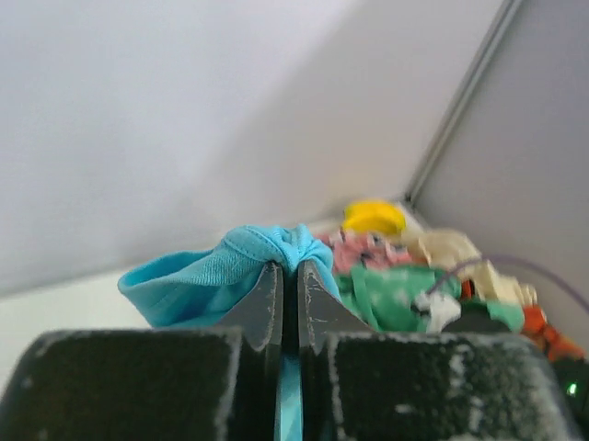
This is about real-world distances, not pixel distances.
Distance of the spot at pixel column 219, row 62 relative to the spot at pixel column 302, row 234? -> 45.9 centimetres
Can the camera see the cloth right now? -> yes
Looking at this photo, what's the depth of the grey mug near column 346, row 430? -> I'd need a view that shows the grey mug, and this one doesn't.
